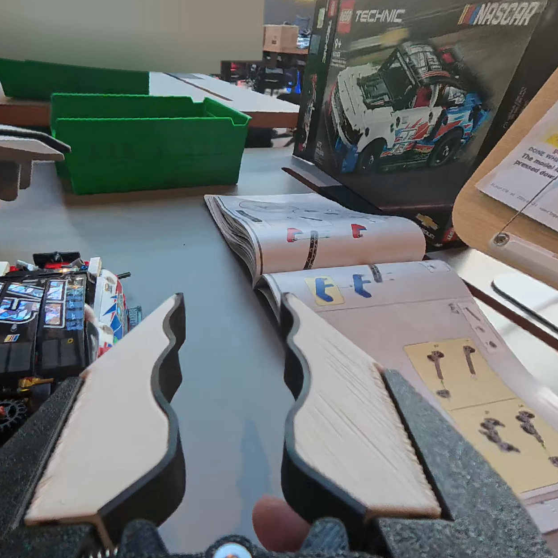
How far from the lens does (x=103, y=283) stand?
269 millimetres

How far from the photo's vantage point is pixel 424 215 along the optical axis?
1.760ft

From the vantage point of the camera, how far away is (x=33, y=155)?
0.336m

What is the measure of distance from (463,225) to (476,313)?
4.02 inches

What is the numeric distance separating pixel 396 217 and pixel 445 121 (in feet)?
0.492

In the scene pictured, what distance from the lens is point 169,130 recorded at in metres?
0.546

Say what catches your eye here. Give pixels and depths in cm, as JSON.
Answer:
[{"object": "half-built car", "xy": [10, 351], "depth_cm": 17.3}]

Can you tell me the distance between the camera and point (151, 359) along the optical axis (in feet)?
0.304

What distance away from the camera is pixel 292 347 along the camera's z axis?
104mm

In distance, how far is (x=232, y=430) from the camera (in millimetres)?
225

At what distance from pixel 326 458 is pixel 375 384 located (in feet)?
0.093

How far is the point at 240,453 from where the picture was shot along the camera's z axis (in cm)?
21.1

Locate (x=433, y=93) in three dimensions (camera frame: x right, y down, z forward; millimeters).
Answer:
(188, -223, 522)

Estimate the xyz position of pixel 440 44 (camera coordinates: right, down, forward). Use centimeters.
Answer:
(18.7, -27.3, 51.1)

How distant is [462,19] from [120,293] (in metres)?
0.483
